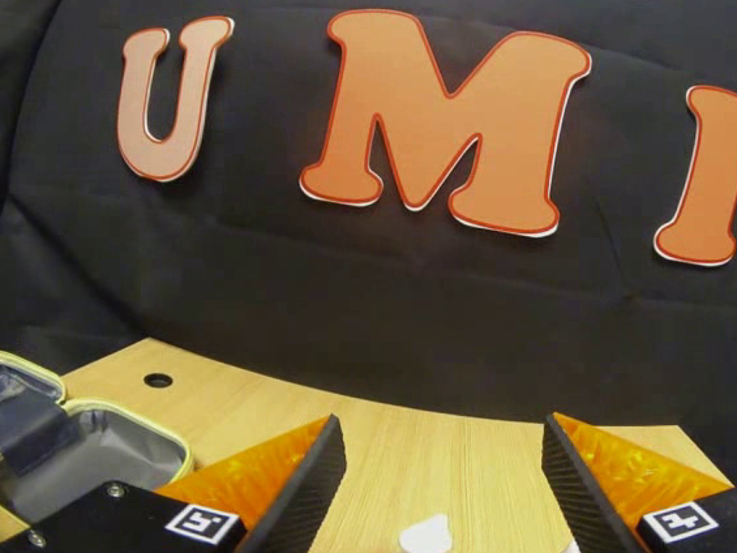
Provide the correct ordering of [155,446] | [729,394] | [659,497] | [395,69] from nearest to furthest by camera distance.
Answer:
1. [659,497]
2. [155,446]
3. [395,69]
4. [729,394]

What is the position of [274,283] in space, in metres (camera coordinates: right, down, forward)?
(-0.148, 0.015, 0.647)

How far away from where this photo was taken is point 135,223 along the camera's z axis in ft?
2.197

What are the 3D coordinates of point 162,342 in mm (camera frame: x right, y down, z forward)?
(-426, 159, 775)

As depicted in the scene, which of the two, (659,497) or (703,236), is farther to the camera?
(703,236)

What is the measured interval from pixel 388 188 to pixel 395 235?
0.074m

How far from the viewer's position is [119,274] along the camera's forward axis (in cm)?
71.9

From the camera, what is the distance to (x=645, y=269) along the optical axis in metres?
0.507

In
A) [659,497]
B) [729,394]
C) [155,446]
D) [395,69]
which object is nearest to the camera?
[659,497]

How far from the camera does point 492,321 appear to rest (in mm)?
590

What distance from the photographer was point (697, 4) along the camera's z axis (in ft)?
1.131

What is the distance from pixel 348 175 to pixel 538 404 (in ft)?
1.692

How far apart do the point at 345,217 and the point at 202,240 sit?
252 mm

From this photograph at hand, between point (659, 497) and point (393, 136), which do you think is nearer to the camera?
point (659, 497)

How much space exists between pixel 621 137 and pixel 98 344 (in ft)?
3.469

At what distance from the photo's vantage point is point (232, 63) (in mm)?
538

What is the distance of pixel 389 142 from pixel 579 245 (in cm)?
30.5

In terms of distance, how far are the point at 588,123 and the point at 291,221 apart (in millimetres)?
444

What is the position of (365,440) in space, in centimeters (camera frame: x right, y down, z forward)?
(-1.2, 28.6, 60.1)

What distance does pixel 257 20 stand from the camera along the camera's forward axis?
1.677 ft

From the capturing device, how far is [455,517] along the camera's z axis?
440 mm

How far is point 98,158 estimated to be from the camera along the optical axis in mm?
643
